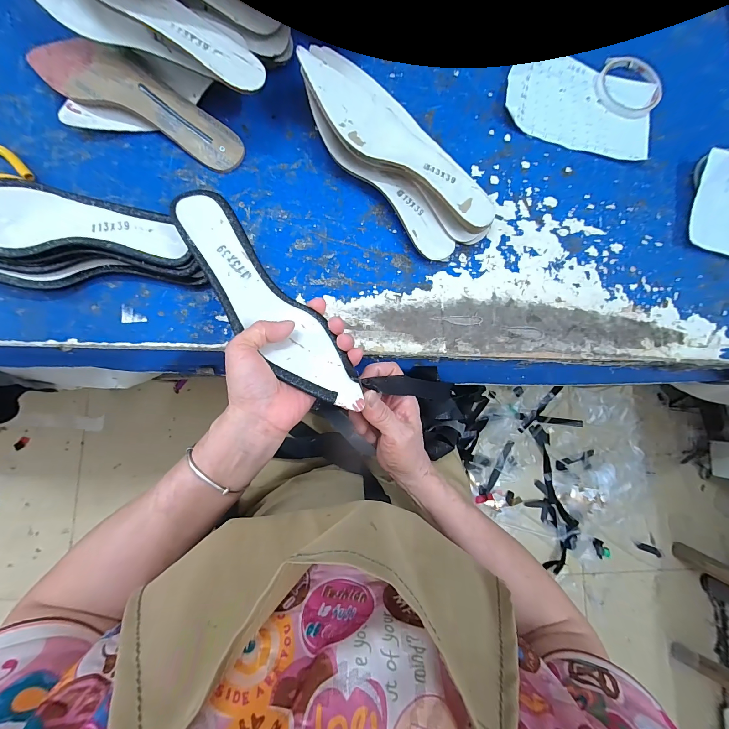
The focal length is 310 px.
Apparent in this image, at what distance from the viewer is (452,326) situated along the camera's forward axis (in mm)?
364

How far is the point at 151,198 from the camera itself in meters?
0.356

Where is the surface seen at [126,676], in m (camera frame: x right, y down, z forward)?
(-0.114, 0.149, 0.147)

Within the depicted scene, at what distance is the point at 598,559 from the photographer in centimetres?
98.1

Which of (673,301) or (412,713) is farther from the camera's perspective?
(673,301)

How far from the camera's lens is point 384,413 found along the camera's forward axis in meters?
0.281

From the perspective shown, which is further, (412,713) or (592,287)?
(592,287)

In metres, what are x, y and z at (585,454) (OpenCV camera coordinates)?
(0.739, 0.301, 1.028)

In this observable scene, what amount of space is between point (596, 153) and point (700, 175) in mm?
135

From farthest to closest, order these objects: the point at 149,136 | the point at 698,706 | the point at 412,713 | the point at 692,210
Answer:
the point at 698,706 → the point at 692,210 → the point at 149,136 → the point at 412,713

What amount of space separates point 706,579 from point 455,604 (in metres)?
1.421

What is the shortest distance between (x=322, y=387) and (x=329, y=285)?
0.470 feet

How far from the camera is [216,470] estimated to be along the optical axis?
0.246 meters

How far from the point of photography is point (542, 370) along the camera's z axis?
46.9cm

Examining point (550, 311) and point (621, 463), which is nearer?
point (550, 311)

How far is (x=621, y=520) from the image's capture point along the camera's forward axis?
1.014 meters

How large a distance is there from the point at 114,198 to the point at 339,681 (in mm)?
484

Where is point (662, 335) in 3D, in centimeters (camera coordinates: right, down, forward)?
(37.2, -3.6, 38.4)

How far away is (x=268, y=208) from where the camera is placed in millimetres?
363

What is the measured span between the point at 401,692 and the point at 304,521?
12.0cm

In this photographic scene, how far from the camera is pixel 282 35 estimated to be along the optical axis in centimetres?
32.8

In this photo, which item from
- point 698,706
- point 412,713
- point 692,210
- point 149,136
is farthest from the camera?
point 698,706

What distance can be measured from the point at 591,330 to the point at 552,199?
0.175 m
